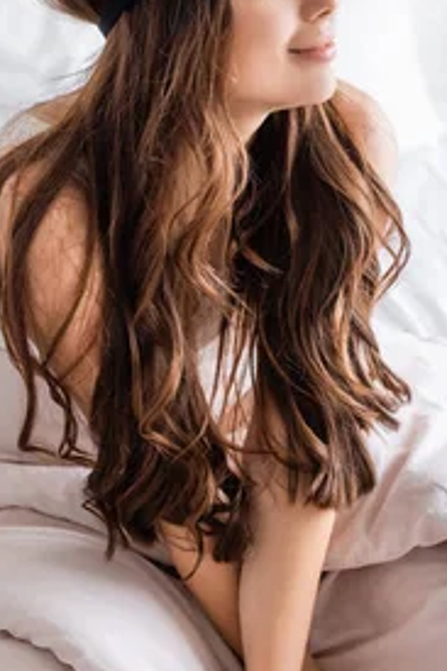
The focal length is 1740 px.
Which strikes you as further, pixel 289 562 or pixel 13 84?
pixel 13 84

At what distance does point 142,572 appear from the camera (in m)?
1.46

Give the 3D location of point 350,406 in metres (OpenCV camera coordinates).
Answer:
(0.11, 0.06, 1.45)

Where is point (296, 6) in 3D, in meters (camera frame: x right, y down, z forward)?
(0.06, -0.26, 1.35)

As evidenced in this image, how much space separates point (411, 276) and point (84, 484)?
708mm

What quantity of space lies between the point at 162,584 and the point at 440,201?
91 cm

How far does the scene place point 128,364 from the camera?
1412 millimetres

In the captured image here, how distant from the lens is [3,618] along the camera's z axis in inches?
53.8

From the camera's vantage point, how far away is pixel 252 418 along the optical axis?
4.89 ft

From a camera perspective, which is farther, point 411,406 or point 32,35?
point 32,35

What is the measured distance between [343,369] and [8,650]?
1.18ft

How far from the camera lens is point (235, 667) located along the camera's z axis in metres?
1.47

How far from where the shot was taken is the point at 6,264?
4.70ft

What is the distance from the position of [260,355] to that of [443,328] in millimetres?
551

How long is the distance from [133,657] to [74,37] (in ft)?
3.14

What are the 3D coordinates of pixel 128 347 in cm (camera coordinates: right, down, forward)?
(-8, 1, 141)

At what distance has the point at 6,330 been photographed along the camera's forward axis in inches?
57.1

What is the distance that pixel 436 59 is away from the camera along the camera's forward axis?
2.84 m

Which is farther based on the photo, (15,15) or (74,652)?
(15,15)

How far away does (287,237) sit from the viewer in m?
1.49

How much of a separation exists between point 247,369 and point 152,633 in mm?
251
